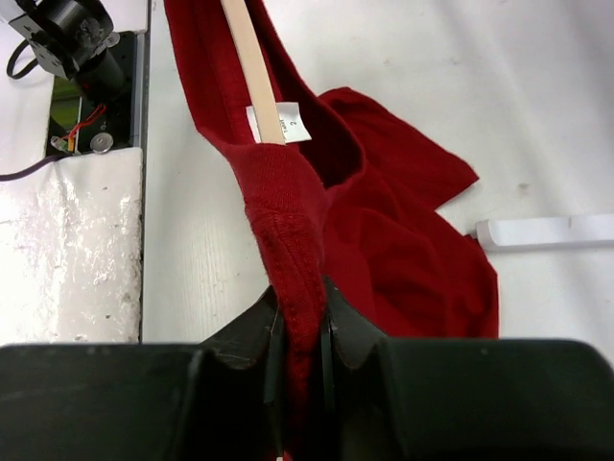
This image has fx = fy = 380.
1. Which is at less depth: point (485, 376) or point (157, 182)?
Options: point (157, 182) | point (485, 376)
point (485, 376)
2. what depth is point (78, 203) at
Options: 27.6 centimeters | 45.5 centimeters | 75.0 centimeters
45.5 centimeters
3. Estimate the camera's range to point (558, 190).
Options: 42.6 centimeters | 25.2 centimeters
42.6 centimeters
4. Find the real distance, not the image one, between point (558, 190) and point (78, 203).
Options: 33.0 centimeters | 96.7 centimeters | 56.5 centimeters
56.5 centimeters
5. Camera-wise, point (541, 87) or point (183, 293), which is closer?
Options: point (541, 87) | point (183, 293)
point (183, 293)
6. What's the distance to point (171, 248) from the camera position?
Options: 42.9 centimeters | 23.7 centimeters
42.9 centimeters
